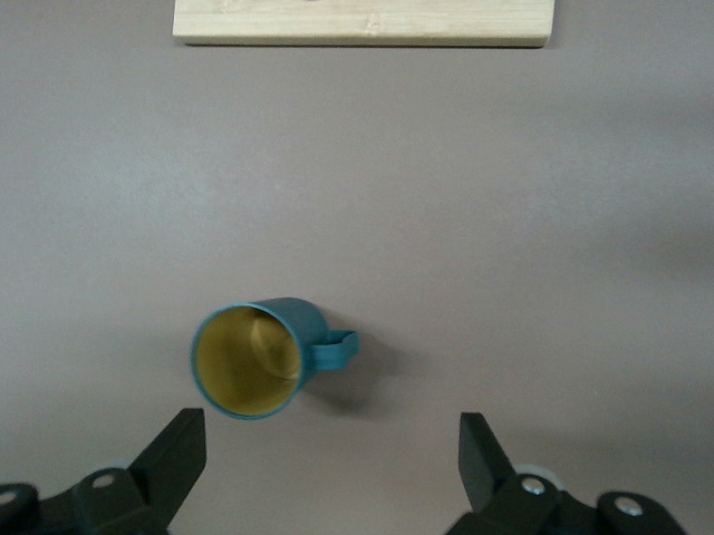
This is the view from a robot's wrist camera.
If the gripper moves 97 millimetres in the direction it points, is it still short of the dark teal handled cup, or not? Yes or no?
yes
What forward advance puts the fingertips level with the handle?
138 millimetres
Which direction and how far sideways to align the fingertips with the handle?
left: 11 millimetres
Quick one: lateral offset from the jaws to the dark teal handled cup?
left: 82 millimetres
